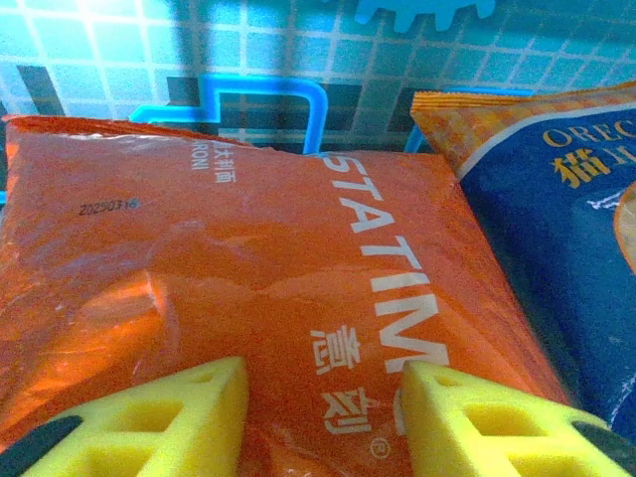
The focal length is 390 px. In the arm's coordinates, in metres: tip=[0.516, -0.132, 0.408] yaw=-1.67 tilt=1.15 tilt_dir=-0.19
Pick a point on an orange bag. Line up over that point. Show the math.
Orange bag: at (249, 279)
Going straight down, the gripper lands at: (323, 380)
Gap right in the image ≈ -0.020 m
Gap up in the image ≈ 0.024 m
Image right, in the arm's axes = (cos(yaw), sin(yaw)) = (cos(-1.67), sin(-1.67)) = (-0.099, -0.995)
Image up, in the arm's axes = (-sin(yaw), cos(yaw)) = (0.995, -0.099)
Move = gap right × image right + gap up × image up = -0.020 × (-0.099, -0.995) + 0.024 × (0.995, -0.099) = (0.026, 0.018) m
Target = tip + move = (0.516, -0.132) + (0.026, 0.018) = (0.542, -0.114) m
Distance to move = √(0.026² + 0.018²) = 0.032 m
Lined up to begin with (within 0.02 m)? 0.032 ≥ 0.02, so no
